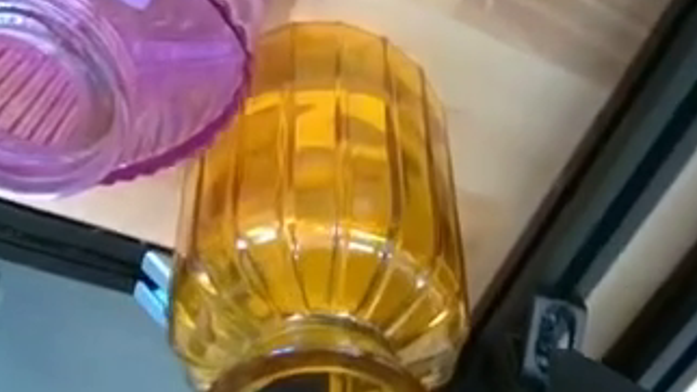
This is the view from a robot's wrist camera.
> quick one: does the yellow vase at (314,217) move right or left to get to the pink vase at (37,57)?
Left.
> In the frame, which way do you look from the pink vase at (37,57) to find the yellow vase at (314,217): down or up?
Down.
